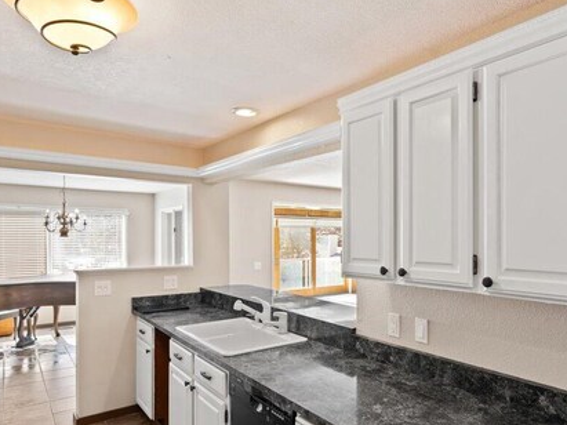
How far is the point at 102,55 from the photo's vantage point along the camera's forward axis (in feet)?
6.97

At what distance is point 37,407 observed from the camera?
3857mm

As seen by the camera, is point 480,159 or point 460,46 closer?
point 480,159

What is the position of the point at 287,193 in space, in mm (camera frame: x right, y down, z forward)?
(79, -260, 6233)

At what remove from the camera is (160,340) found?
10.6ft

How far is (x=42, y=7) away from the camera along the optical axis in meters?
1.58

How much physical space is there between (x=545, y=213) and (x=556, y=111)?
0.96 ft

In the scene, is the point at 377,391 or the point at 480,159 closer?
the point at 480,159

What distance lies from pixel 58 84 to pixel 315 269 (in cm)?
471

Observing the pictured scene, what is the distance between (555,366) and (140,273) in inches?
125

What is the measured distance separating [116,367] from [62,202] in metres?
4.30

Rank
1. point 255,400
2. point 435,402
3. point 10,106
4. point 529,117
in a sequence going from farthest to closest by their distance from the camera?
point 10,106 → point 255,400 → point 435,402 → point 529,117

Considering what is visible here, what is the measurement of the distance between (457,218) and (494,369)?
0.69m

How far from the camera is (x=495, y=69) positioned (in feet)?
4.41

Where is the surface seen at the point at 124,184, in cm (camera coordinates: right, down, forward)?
(-226, -39, 633)

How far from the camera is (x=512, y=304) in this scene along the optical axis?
159cm

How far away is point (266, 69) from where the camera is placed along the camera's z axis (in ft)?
7.36

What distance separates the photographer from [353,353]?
2.24 m

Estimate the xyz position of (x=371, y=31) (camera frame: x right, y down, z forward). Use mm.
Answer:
(377, -759, 1808)

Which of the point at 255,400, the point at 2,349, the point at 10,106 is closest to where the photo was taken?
the point at 255,400

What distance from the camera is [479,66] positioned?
1.40 metres

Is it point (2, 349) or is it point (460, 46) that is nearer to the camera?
point (460, 46)

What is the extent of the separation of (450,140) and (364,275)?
673 millimetres
